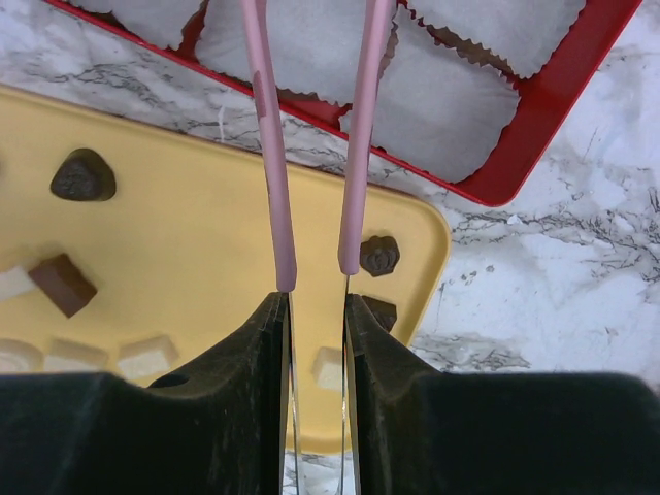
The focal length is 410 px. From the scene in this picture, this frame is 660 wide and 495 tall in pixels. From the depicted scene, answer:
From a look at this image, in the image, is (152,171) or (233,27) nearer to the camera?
(233,27)

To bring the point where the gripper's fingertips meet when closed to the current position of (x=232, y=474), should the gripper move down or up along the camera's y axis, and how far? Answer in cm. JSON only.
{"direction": "down", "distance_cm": 1.9}

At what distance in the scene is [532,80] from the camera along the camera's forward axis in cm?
21.4

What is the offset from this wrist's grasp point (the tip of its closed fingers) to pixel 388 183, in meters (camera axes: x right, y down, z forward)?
(0.040, -0.061, 0.102)

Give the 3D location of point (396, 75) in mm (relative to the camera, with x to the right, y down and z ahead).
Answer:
(35, -96, 222)

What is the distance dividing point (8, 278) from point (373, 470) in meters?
0.261

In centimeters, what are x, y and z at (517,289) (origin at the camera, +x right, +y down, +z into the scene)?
(13.3, 2.8, 29.1)

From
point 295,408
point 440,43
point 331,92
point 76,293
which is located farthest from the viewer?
point 295,408

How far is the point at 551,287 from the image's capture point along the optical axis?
29.2 cm

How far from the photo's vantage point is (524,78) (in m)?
0.216

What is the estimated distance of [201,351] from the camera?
0.288 m

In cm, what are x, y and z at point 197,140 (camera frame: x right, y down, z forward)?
(-7.4, -6.0, 22.1)

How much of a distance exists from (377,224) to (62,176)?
7.15 inches

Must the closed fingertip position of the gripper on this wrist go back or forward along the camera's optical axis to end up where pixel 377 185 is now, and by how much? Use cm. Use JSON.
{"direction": "forward", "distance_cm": 9.8}

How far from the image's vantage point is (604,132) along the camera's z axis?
0.814 ft

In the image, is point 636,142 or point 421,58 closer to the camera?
point 421,58

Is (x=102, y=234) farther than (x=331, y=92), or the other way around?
(x=102, y=234)

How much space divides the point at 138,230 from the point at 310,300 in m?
0.119

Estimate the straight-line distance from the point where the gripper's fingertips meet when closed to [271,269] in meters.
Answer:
0.123

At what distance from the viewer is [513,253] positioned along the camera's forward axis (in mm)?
278

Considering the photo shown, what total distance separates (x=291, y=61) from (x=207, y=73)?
6.5 centimetres

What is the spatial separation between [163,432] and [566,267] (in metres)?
0.303

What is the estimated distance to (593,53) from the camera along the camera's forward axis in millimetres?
175

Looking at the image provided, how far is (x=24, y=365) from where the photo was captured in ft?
0.885

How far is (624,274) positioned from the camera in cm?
29.3

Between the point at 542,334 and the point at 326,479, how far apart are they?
0.224 meters

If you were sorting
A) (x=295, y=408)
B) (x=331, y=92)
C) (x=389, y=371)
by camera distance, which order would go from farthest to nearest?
(x=295, y=408)
(x=331, y=92)
(x=389, y=371)
